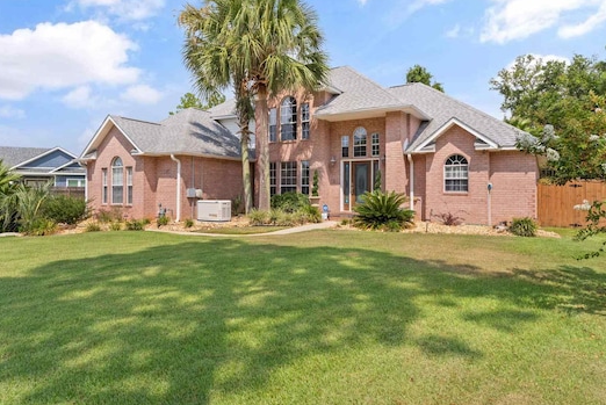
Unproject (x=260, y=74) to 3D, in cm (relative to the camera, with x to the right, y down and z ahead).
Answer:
(-189, -572, 1673)

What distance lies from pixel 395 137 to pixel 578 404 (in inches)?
576

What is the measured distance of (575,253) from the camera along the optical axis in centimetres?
880

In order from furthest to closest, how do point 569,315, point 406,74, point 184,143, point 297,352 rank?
point 406,74 > point 184,143 > point 569,315 > point 297,352

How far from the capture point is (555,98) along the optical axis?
26.2 metres

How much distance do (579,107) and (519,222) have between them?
8793mm

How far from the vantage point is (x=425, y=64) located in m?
27.6

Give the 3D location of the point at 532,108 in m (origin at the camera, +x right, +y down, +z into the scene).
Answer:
(17.80, -7.32, 28.84)

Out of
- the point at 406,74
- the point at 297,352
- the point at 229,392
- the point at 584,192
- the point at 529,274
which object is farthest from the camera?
the point at 406,74

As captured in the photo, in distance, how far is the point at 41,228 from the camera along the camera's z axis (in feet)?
46.1

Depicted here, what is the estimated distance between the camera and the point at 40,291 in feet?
18.6

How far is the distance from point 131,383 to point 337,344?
1795 millimetres

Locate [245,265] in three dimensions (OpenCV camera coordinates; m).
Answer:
(-1.13, 1.23, 7.50)

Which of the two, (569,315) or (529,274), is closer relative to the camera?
(569,315)

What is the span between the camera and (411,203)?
16.4 m

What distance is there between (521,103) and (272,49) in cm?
2363

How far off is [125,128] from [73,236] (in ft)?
25.2

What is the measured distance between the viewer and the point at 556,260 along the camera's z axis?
26.5 ft

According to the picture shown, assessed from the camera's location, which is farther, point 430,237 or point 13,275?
point 430,237

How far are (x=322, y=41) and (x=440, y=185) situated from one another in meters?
8.31

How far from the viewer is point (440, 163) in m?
15.7

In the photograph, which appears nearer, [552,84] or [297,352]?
[297,352]

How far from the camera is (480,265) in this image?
7.53m
